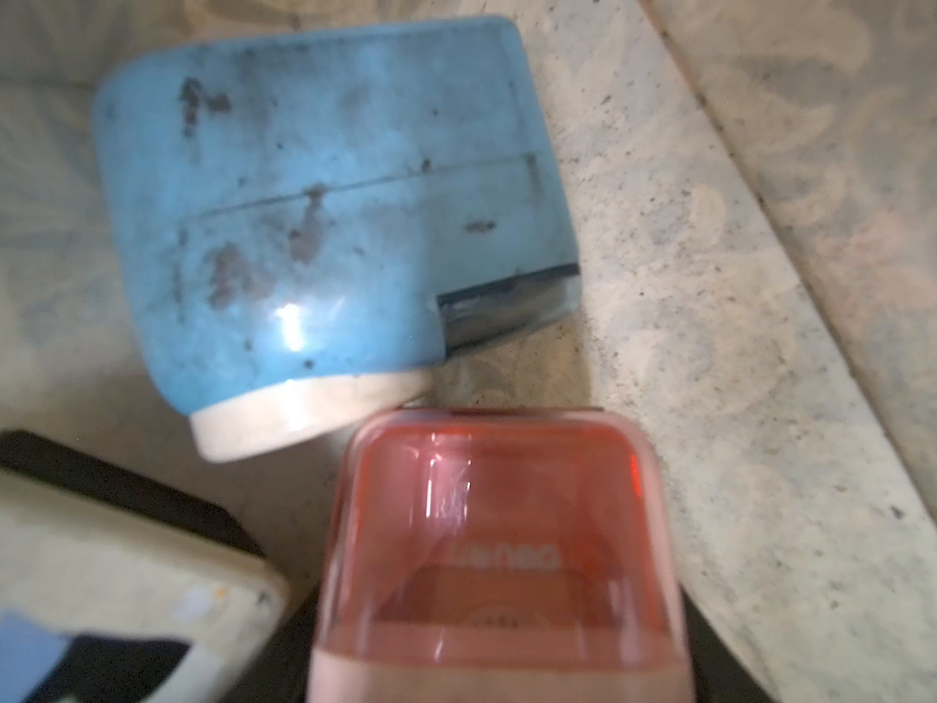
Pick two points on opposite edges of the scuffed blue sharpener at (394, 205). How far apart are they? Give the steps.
Actual span ≈ 8.1 cm
Opposite edges: (122, 274), (558, 165)
Span in pixels = sqrt((558 - 122)^2 + (274 - 165)^2) = 449 px
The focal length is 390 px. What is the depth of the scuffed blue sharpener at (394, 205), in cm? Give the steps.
Distance = focal length * actual span / span in pixels = 390 * 8.1 / 449 = 7.0 cm
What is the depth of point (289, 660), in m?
0.068
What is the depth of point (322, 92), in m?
0.068
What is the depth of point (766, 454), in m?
0.108
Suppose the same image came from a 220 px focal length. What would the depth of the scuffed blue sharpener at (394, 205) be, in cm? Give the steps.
Distance = focal length * actual span / span in pixels = 220 * 8.1 / 449 = 4.0 cm
